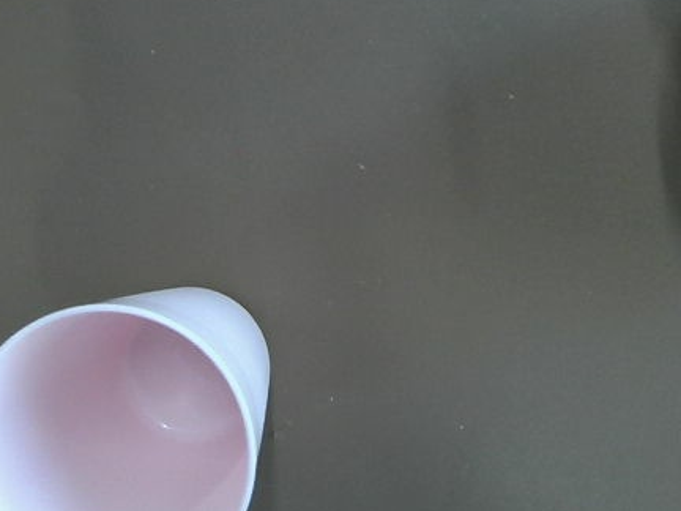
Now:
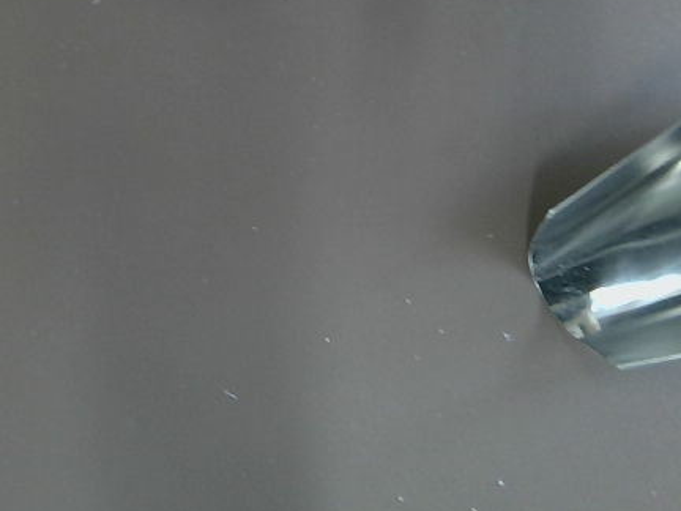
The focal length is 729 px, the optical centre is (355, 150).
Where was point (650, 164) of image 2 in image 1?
out of view
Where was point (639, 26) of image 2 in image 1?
out of view
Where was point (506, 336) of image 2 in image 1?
out of view
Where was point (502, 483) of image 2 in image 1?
out of view
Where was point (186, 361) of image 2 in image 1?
out of view
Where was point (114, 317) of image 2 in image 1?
out of view
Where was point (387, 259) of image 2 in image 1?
out of view
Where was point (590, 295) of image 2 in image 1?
out of view
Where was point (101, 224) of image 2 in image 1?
out of view
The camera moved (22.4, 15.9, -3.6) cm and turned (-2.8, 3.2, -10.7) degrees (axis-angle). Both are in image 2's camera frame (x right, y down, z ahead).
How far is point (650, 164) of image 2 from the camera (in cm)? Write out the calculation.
Same point in image 1: out of view, so can't triangulate
Depth by eye ≈ 27.9 cm
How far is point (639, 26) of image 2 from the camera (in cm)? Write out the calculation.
Same point in image 1: out of view, so can't triangulate
Depth by eye ≈ 30.1 cm
